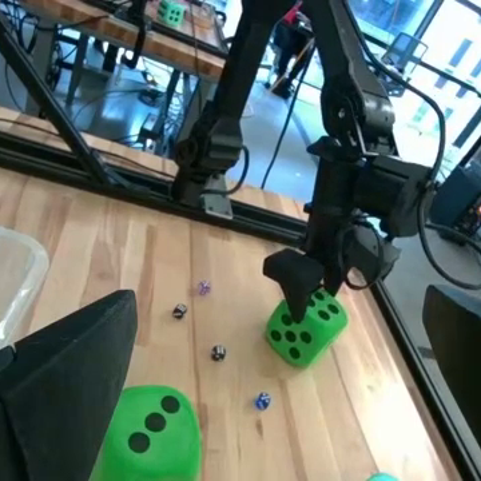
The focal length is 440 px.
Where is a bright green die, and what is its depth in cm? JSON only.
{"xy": [301, 340], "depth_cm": 54.7}
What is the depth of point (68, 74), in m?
2.739
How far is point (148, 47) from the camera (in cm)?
152.1
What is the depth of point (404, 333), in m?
0.721
